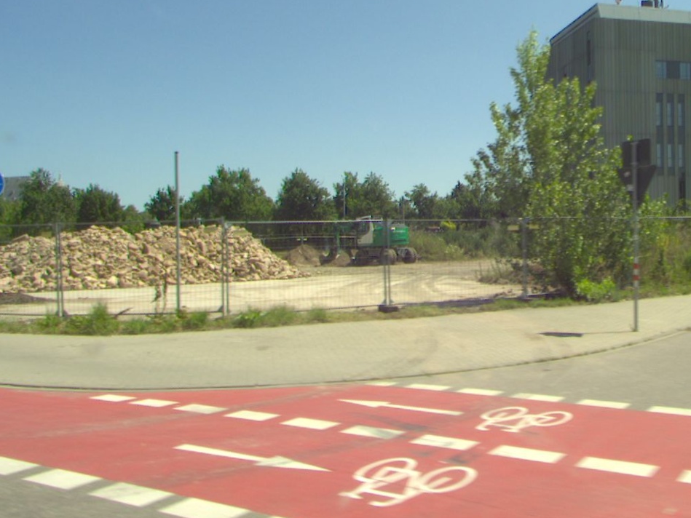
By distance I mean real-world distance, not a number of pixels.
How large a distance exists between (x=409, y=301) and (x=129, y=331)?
7.74 meters

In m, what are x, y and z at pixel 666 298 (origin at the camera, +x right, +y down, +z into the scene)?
(8.19, 1.00, 17.33)

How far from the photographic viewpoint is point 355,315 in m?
15.2

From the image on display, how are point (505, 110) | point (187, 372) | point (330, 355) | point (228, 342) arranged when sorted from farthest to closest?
1. point (505, 110)
2. point (228, 342)
3. point (330, 355)
4. point (187, 372)

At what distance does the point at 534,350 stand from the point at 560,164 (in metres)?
9.60

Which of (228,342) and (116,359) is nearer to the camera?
(116,359)

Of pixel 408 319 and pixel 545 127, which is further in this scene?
pixel 545 127

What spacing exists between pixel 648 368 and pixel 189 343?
7429mm

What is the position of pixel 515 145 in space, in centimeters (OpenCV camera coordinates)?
(450, -288, 1840)

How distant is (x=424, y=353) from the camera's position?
1060cm

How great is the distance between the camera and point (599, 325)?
1321 centimetres

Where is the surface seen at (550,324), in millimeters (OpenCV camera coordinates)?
(3983, 1234, 13547)

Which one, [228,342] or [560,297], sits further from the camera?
[560,297]

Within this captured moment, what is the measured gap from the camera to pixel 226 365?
403 inches

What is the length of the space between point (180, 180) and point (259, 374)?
6.16 meters

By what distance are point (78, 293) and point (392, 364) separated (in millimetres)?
18579

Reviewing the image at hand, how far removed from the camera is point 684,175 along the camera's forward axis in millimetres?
72126

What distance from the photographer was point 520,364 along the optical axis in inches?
368

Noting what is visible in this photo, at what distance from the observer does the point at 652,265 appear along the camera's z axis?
20.8 meters

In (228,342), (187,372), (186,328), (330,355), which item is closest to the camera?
(187,372)

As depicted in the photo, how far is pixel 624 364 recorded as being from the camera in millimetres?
8871

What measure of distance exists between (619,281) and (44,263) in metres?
21.5

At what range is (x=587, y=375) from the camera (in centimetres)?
825
